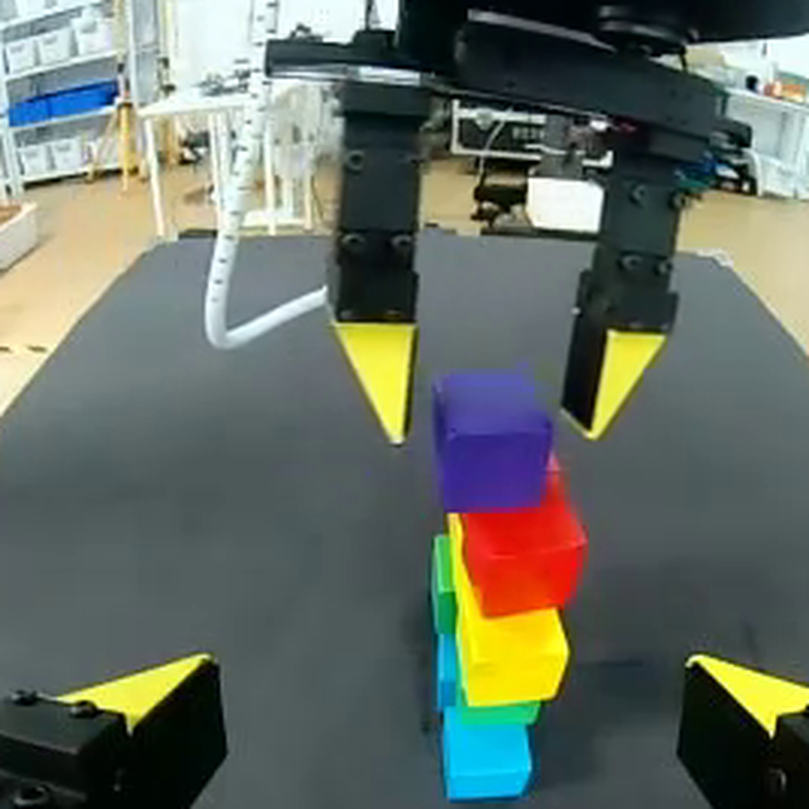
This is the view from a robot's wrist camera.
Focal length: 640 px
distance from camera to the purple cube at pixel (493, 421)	0.180 metres
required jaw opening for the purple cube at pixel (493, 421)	0.033 metres
